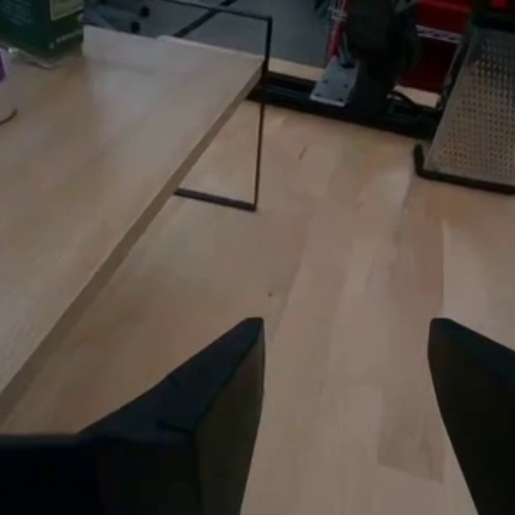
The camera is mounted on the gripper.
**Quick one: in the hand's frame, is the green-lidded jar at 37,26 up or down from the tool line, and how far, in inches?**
up: 3.7in

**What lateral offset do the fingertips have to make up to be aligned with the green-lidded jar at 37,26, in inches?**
left: 6.9in

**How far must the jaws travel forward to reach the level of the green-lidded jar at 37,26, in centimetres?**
about 21.5cm

